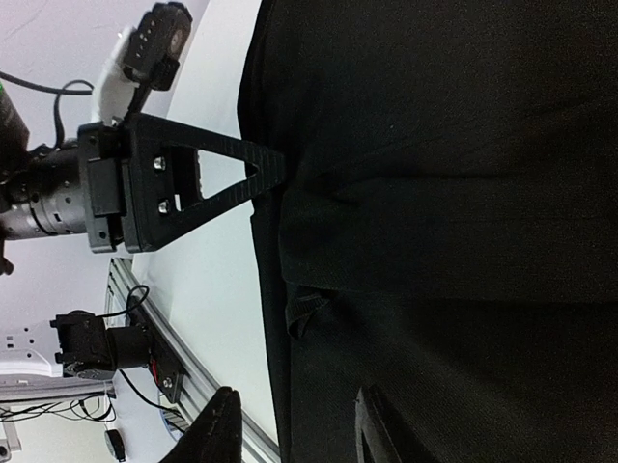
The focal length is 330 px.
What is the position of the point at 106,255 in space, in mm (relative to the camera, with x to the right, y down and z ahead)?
(-364, 43, 547)

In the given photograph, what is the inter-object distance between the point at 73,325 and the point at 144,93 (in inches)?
13.20

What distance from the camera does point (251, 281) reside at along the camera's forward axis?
32.2 centimetres

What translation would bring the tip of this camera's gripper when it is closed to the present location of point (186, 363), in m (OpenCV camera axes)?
(-0.148, 0.115, 0.290)

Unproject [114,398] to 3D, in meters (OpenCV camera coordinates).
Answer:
(-0.419, 0.372, 0.598)

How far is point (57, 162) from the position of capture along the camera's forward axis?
153 mm

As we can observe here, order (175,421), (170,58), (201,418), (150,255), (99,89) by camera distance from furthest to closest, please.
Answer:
1. (150,255)
2. (175,421)
3. (170,58)
4. (99,89)
5. (201,418)

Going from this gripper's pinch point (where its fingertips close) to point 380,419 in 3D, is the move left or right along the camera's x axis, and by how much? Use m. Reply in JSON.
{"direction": "right", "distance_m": 0.019}

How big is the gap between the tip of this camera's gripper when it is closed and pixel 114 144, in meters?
0.145

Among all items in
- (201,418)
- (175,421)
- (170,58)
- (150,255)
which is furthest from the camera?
(150,255)

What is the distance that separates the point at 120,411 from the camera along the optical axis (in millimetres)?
576

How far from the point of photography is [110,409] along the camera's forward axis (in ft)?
1.998

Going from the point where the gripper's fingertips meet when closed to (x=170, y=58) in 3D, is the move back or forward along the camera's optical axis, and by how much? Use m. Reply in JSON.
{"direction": "forward", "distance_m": 0.084}

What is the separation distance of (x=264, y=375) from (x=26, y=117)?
19.14 inches

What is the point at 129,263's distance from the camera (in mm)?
556

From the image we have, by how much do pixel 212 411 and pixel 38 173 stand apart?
0.566ft

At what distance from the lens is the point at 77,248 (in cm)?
49.8

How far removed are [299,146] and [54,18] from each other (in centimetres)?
46.0

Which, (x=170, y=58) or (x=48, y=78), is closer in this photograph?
(x=170, y=58)

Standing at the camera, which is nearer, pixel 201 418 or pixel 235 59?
pixel 201 418

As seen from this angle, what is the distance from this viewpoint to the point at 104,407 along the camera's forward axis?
600 millimetres

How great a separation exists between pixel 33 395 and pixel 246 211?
61.9 centimetres

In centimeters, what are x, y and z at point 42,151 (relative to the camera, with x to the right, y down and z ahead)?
(-16.1, -5.0, 16.0)

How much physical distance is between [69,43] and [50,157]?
372mm

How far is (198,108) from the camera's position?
42.3 cm

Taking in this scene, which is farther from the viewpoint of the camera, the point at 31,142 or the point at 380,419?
the point at 31,142

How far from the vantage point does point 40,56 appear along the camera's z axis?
1.093ft
